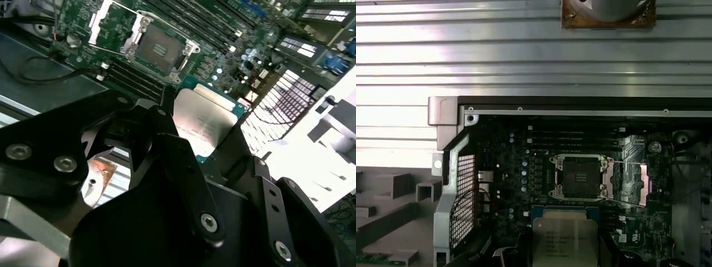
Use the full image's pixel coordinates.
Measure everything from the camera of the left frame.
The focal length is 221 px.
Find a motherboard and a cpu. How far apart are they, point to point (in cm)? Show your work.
Motherboard: pixel (233, 39), depth ≈ 31.1 cm
Cpu: pixel (209, 119), depth ≈ 14.7 cm
Gap across the image ≈ 13.7 cm
Depth gap = 31.1 − 14.7 = 16.4 cm
Total distance = √(gap across the image² + depth gap²) = √(13.7² + 16.4²) = 21.4 cm
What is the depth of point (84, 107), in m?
0.093
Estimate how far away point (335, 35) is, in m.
0.217
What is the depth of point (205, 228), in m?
0.062
